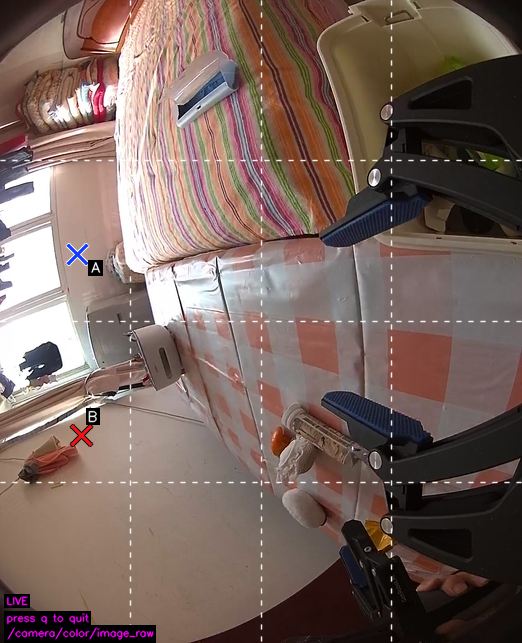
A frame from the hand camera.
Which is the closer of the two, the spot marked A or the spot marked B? spot marked B
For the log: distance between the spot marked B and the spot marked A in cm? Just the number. 179
